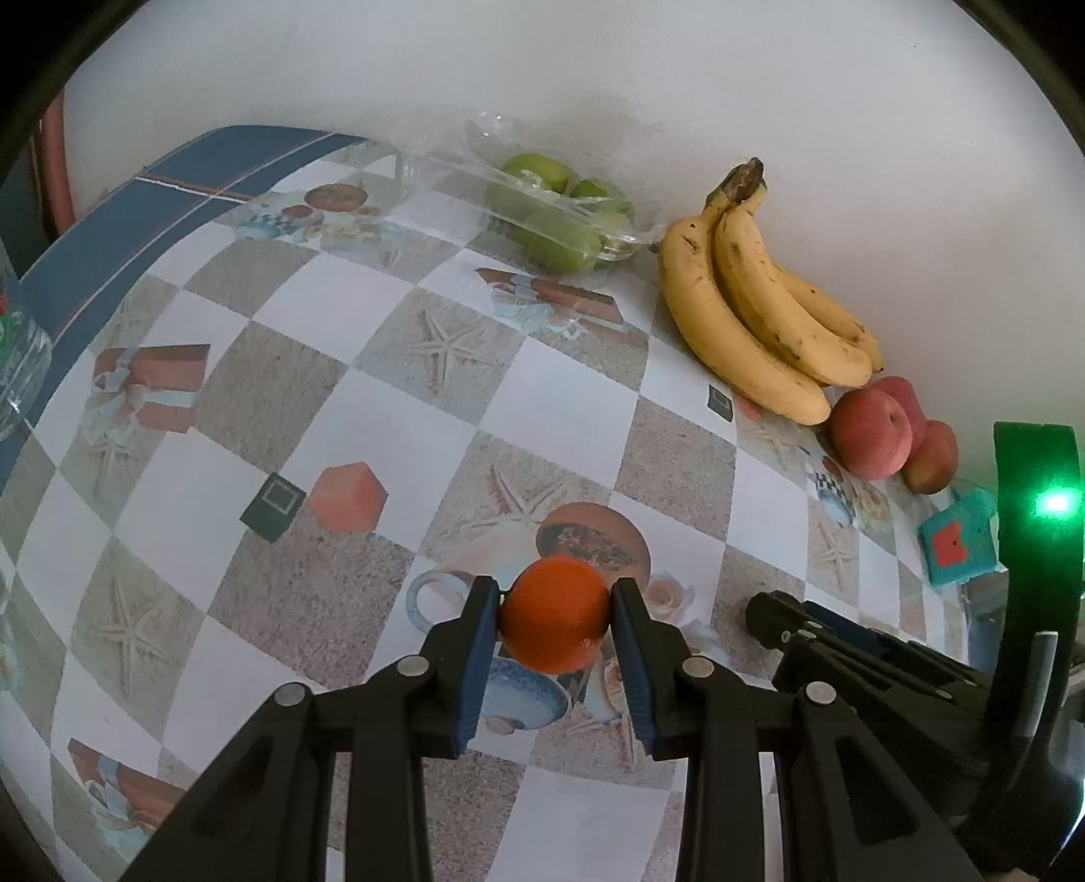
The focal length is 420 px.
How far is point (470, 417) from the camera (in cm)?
18.1
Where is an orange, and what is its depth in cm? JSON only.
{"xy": [555, 610], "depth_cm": 11.0}
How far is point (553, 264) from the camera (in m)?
0.239
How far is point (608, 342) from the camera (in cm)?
23.0
